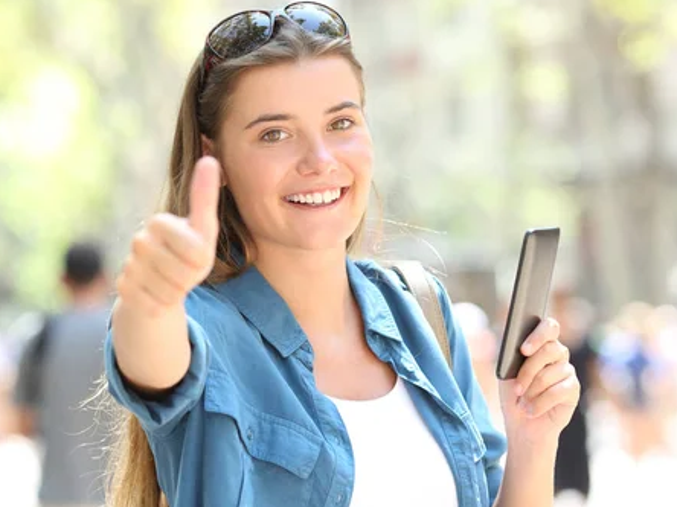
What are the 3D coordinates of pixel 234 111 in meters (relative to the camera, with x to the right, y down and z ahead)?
(-0.16, -0.22, 4.35)

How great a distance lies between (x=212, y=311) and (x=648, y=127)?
130 ft

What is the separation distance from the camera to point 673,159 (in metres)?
50.1

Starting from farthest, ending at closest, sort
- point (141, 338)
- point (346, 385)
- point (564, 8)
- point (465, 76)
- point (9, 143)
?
point (465, 76), point (9, 143), point (564, 8), point (346, 385), point (141, 338)

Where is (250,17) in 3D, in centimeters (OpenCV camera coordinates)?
(-14, -38, 448)

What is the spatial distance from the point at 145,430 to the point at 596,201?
49.1 m

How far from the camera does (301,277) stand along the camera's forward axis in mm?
4465

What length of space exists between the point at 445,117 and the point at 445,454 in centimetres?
7190

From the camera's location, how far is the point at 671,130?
54.4 metres

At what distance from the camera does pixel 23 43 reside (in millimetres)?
42178

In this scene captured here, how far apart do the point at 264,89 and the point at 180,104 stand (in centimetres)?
29

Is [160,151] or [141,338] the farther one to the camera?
[160,151]

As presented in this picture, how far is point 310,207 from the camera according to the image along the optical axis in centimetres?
435

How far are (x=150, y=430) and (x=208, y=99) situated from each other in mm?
731

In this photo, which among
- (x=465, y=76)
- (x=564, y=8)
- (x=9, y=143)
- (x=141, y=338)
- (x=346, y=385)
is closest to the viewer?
(x=141, y=338)

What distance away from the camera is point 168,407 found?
12.5 feet

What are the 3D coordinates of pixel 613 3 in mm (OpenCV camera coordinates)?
(3642, -3309, 36797)

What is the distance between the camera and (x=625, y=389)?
25276 mm

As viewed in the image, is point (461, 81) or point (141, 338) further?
point (461, 81)

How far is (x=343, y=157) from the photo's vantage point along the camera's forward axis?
437 centimetres

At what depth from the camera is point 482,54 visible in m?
58.3

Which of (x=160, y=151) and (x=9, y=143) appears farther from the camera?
(x=9, y=143)

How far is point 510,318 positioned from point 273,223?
416 millimetres
